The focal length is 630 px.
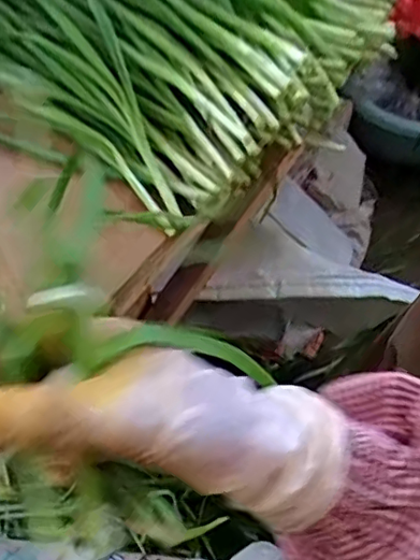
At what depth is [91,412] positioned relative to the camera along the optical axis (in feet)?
0.687

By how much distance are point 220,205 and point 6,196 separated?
0.451ft

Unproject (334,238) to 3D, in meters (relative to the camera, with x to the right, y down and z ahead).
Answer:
(0.161, -0.048, 0.840)

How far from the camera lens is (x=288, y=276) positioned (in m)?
0.572

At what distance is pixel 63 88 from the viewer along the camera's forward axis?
0.465 metres

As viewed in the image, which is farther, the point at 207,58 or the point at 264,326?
the point at 264,326

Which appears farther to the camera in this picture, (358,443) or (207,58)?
(207,58)

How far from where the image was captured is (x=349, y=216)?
0.897 m

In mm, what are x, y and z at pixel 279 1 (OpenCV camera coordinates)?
(44, -167, 438)

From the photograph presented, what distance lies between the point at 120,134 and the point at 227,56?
0.275ft

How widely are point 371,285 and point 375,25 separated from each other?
0.707 feet

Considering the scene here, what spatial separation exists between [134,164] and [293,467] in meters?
0.272

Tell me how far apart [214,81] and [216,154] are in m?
0.047

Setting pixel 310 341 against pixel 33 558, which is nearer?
pixel 33 558

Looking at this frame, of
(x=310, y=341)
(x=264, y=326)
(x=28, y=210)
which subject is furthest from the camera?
(x=310, y=341)

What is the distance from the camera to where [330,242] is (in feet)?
2.691

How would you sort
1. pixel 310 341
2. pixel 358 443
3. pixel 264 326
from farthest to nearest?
1. pixel 310 341
2. pixel 264 326
3. pixel 358 443

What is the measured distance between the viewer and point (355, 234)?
888mm

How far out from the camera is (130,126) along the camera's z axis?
44.7 centimetres

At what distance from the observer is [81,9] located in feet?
1.496

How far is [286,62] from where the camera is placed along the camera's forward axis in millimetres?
422

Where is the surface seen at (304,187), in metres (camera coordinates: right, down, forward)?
(0.123, -0.112, 0.858)

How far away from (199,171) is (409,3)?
21.9 cm
